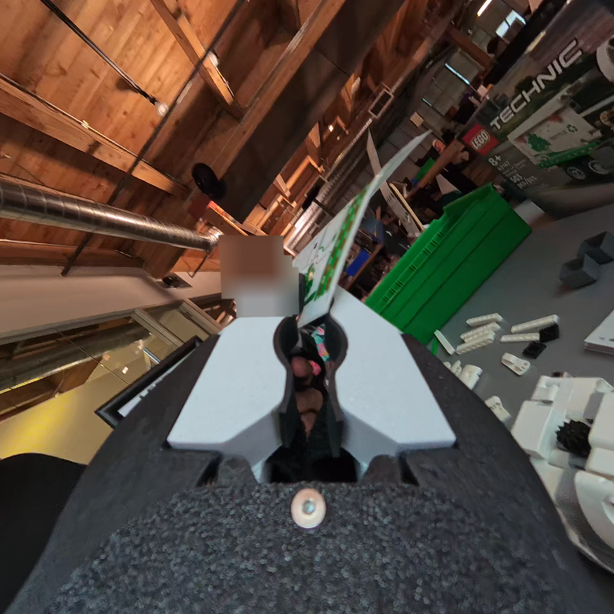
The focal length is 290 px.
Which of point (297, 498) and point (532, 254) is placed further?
point (532, 254)

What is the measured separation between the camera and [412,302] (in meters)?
0.48

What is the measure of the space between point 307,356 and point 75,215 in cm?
257.4

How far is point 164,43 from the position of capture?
267.3 centimetres

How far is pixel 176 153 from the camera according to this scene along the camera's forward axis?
12.213 feet

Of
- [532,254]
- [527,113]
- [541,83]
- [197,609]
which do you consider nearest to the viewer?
[197,609]

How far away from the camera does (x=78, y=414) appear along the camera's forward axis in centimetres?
192.3

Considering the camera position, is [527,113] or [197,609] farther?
[527,113]

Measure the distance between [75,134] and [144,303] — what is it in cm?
176.4

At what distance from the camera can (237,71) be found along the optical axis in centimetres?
363.0

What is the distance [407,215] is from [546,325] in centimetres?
90.1

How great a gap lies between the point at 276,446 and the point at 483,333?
0.37 meters

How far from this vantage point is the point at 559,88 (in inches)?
10.68

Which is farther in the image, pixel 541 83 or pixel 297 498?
pixel 541 83

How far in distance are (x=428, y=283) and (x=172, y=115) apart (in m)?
3.92

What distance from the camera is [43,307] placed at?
2431 mm

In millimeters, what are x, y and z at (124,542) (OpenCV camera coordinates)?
(-28, 37, 46)

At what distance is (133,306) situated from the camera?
331.0cm

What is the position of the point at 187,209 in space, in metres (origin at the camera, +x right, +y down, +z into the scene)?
(-1.640, -1.343, 4.067)

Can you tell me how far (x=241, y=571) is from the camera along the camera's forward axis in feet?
0.14

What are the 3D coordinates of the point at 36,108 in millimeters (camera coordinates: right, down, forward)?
(-1817, -1340, 2017)

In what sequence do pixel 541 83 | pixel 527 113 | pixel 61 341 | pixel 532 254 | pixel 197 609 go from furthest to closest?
pixel 61 341, pixel 532 254, pixel 527 113, pixel 541 83, pixel 197 609

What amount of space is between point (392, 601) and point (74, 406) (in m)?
2.52
